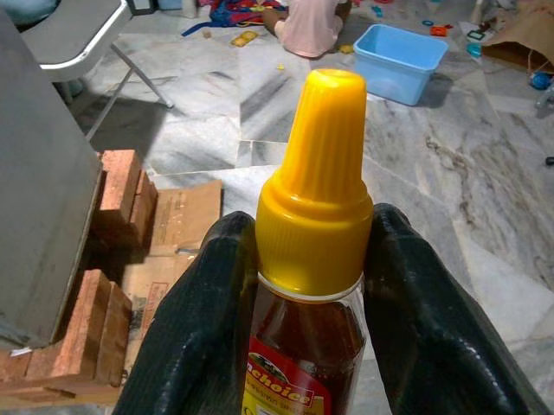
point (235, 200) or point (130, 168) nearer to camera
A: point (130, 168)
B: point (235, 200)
A
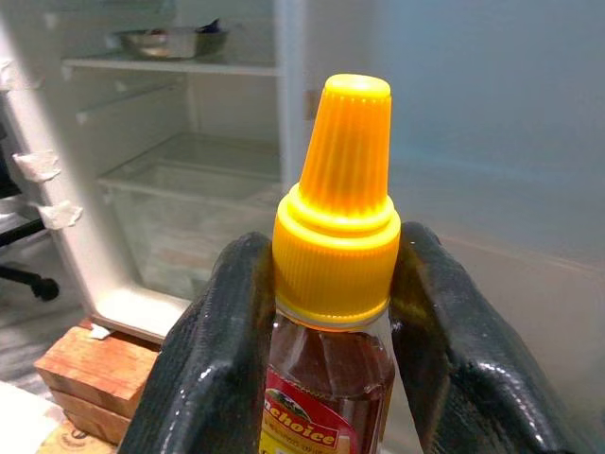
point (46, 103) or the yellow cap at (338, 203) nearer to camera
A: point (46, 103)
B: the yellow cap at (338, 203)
B
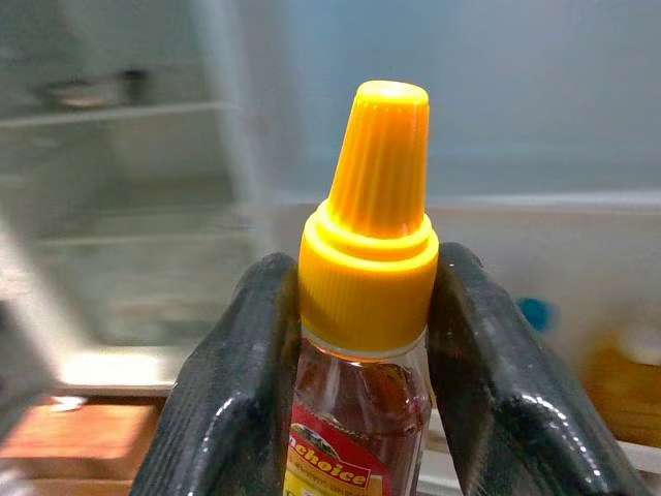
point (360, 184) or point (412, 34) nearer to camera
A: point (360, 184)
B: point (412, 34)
A
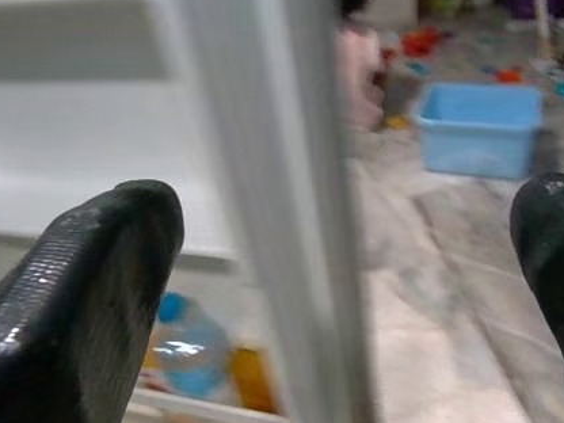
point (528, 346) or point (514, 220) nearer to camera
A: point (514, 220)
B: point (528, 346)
A
